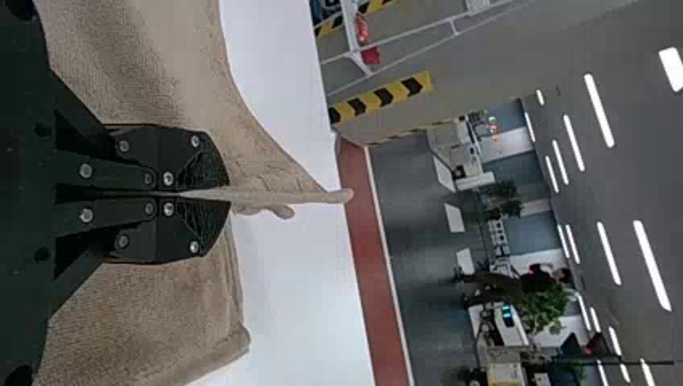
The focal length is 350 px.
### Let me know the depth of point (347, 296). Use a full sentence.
In this image, the depth of point (347, 296) is roughly 48 centimeters.

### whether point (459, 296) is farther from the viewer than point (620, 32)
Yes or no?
Yes.

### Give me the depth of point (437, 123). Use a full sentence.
Point (437, 123) sits 279 centimeters from the camera.

